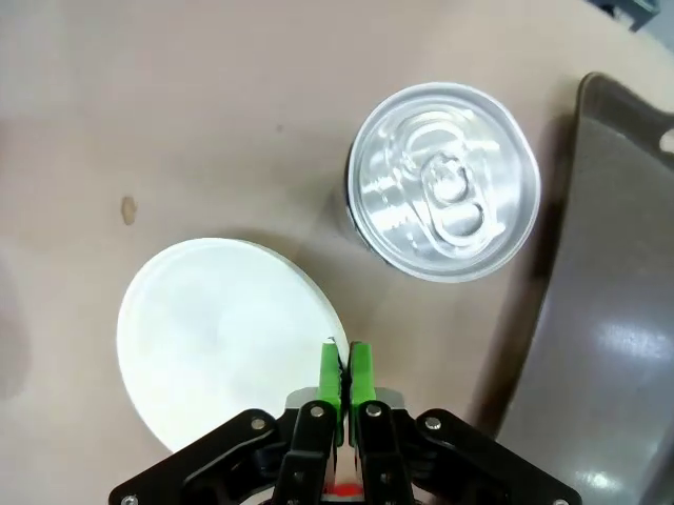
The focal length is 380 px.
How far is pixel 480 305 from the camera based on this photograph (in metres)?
0.213

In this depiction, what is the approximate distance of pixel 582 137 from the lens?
0.205 meters

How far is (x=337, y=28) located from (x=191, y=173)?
0.118 meters

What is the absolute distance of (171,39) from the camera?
0.615ft

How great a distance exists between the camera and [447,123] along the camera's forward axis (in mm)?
89

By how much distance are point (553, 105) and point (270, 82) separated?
0.576 ft

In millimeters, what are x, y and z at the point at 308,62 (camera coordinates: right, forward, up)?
(-19, 195, 111)

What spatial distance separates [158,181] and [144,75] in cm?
6.8

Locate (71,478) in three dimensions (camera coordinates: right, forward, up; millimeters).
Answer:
(-209, 207, -168)

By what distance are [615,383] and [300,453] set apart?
26.1 centimetres

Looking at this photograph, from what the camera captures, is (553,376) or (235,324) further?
(553,376)

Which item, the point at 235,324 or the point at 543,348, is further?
the point at 543,348

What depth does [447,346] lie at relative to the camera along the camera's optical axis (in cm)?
21.4

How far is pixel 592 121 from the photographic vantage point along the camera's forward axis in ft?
0.671

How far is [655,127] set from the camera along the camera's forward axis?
0.196m

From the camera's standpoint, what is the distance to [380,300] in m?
0.209

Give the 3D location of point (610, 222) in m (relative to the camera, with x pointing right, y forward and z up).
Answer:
(0.179, 0.212, 0.026)

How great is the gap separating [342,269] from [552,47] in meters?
0.205

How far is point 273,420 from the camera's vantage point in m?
0.095

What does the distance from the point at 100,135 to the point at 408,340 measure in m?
0.220
